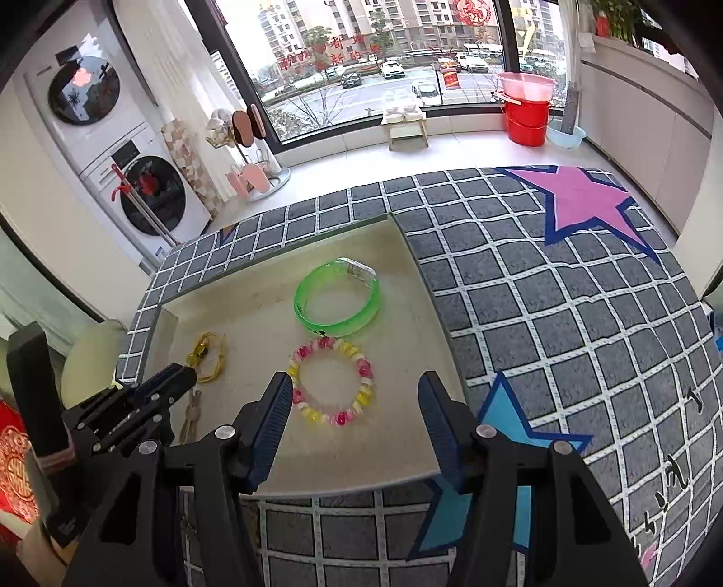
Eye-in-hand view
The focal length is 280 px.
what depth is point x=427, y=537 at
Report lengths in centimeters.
approx. 12.1 centimeters
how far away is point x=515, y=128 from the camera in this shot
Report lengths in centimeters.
approx. 119.6 centimeters
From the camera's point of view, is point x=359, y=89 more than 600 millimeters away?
yes
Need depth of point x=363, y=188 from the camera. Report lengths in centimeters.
approx. 33.5 centimeters
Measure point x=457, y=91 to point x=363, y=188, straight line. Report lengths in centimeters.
approx. 172.4 centimeters
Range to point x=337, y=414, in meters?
approx. 0.179 meters
